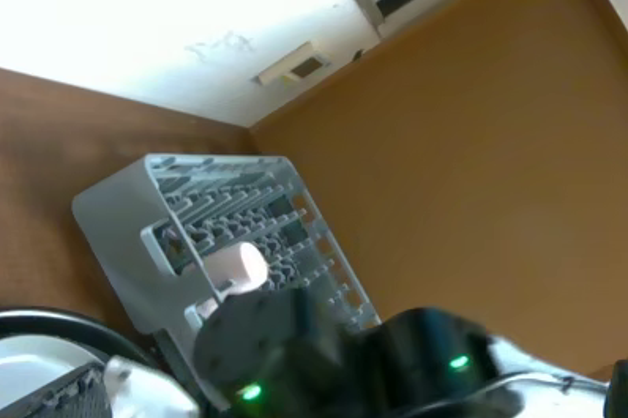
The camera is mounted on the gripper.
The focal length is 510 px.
How far are the tips of the gripper jaws from the plate at pixel (18, 363)? A rough figure will do. Answer: 0.42 meters
